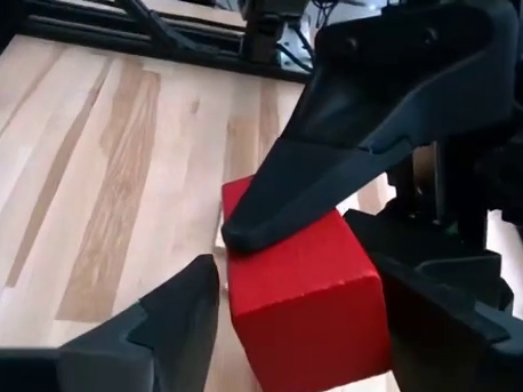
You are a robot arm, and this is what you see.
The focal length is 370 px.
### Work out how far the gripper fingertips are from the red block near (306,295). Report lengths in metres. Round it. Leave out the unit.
0.04

